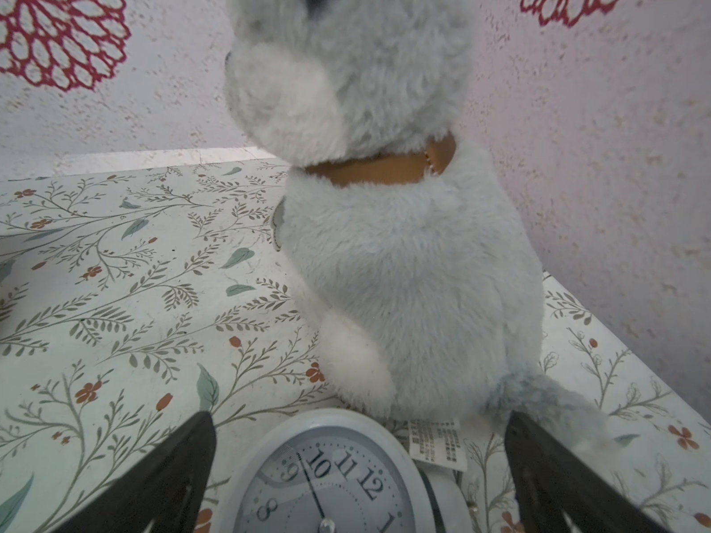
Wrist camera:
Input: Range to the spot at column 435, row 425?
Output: about 14.7 cm
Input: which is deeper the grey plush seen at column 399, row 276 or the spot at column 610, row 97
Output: the spot at column 610, row 97
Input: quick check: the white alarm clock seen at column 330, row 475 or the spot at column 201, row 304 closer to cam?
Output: the white alarm clock seen at column 330, row 475
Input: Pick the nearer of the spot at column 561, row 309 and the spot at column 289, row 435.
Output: the spot at column 289, row 435
